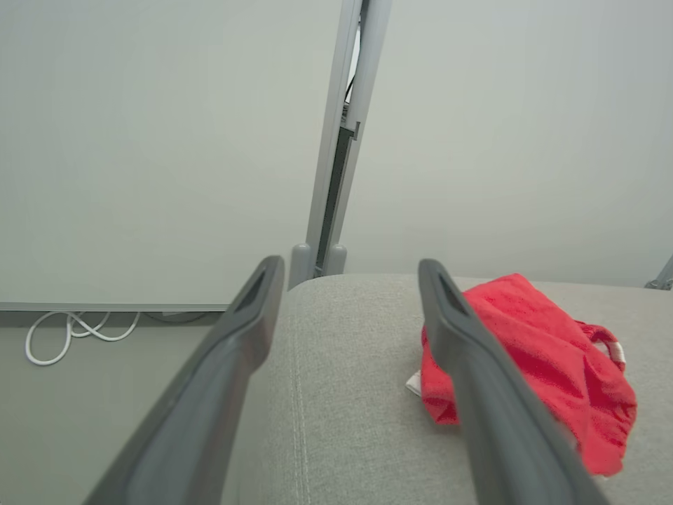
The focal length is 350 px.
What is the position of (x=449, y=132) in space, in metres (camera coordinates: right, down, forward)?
(0.227, -0.242, 0.674)

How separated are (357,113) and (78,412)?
71.4 cm

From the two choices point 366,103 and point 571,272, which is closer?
point 366,103

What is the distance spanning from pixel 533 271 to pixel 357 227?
1.806ft

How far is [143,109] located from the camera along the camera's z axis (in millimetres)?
554

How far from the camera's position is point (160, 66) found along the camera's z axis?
529mm

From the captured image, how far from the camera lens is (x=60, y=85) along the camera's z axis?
0.515m

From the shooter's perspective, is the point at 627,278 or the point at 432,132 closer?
the point at 432,132

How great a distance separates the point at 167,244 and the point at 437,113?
0.580 metres

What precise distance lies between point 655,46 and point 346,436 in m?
0.975

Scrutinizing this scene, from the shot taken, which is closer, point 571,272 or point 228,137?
point 228,137

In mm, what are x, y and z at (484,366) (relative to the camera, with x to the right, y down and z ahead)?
(30, 24, 69)

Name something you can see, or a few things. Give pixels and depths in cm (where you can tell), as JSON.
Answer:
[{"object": "white cable", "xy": [78, 332]}, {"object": "light-grey seat", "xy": [343, 393], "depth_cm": 28.4}]

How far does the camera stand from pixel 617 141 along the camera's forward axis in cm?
76.2

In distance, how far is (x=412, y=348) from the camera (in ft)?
1.065

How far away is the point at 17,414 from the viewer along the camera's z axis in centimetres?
56.8

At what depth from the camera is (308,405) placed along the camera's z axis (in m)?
0.284

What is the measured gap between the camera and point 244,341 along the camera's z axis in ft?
0.260
